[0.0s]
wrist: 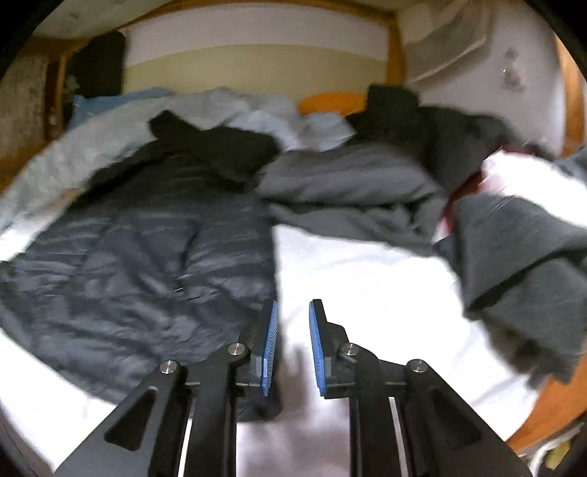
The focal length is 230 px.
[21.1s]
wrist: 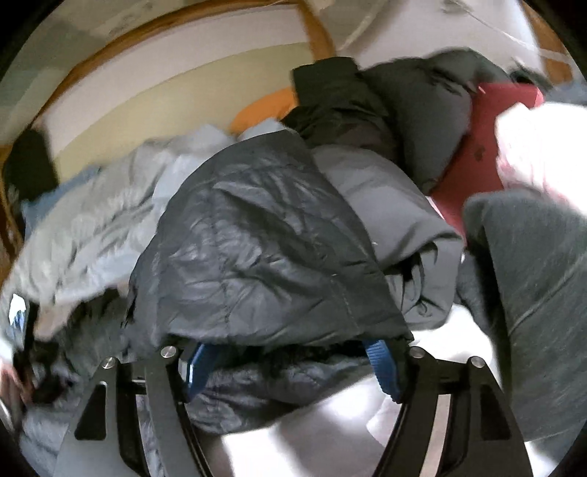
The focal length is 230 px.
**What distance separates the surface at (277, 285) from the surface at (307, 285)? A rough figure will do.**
Roughly 0.01 m

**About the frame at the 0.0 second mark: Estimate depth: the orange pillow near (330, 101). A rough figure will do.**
Roughly 0.84 m

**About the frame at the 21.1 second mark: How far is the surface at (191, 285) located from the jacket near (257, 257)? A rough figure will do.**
Roughly 0.03 m

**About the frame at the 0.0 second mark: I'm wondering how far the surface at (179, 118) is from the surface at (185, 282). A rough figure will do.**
Roughly 0.67 m

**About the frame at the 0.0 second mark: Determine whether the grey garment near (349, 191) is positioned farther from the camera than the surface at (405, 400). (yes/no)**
Yes

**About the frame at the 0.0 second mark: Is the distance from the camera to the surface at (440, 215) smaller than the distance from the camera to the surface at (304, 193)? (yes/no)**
Yes

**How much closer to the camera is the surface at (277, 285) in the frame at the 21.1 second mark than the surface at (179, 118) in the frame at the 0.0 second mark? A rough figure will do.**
0.51 m

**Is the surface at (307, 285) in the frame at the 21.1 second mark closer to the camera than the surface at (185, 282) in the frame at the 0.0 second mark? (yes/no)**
Yes

